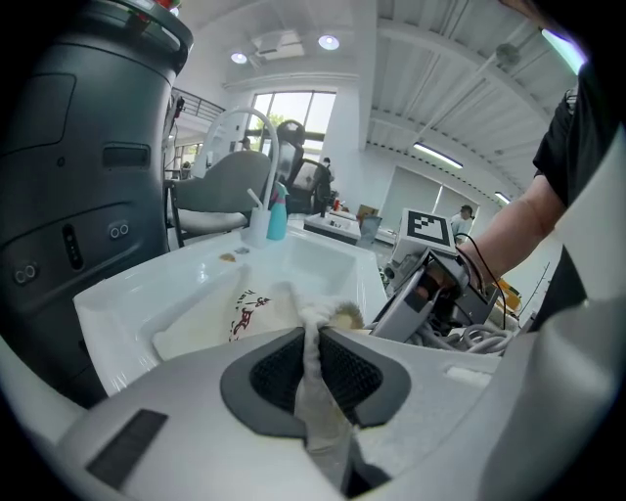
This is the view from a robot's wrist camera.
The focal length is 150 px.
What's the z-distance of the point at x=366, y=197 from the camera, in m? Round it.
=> 4.22
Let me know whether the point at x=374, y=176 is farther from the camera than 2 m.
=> Yes.
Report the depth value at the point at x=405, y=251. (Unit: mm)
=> 163
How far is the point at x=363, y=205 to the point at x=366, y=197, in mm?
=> 297
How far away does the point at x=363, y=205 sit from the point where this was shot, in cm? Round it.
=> 426
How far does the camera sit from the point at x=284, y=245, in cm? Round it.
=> 55
